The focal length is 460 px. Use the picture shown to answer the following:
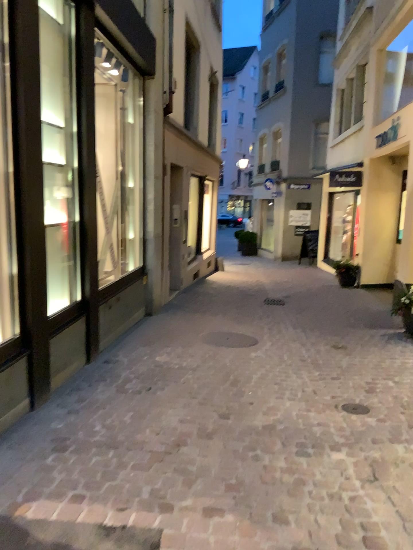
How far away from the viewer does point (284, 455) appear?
264cm

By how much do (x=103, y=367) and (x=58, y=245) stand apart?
50.4 inches

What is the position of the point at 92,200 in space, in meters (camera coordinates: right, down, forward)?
(-1.01, -0.62, 4.09)

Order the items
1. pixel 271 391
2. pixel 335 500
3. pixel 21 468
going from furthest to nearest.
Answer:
pixel 271 391 → pixel 21 468 → pixel 335 500

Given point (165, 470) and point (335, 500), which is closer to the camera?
point (335, 500)

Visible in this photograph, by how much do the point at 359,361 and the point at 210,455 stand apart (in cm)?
227

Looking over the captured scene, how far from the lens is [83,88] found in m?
3.85

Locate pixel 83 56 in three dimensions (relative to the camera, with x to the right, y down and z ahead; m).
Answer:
(-1.03, -1.80, 3.86)

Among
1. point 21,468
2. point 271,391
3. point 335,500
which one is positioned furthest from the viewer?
point 271,391

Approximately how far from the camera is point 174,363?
13.9ft

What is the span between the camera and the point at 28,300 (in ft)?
9.86

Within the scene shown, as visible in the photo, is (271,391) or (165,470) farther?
(271,391)

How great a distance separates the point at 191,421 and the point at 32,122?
218 cm

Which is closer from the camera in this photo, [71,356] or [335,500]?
[335,500]

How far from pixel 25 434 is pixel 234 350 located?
2395 mm

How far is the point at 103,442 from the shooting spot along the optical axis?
2.67m

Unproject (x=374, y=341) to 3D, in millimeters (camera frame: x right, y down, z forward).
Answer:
(1801, 777, 4879)

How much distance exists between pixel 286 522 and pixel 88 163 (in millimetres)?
3114

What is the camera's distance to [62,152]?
340 cm

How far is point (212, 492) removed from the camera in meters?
2.23

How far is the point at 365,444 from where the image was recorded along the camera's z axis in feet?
9.23

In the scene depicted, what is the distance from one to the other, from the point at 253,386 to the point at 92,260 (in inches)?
69.7

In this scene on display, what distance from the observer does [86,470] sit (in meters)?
2.36
